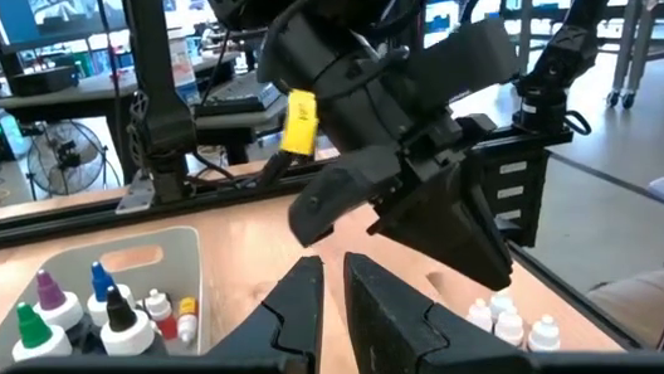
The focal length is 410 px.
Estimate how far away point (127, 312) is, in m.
0.232
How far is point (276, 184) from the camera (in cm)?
60.9
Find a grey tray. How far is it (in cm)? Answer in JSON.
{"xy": [171, 275], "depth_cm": 38.5}
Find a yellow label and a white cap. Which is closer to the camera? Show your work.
Yellow label: at (303, 120), depth ≈ 22.2 cm
White cap: at (543, 335), depth ≈ 26.2 cm
Comparison: 22.2 < 26.2
Closer to the camera: yellow label
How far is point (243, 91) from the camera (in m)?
0.920
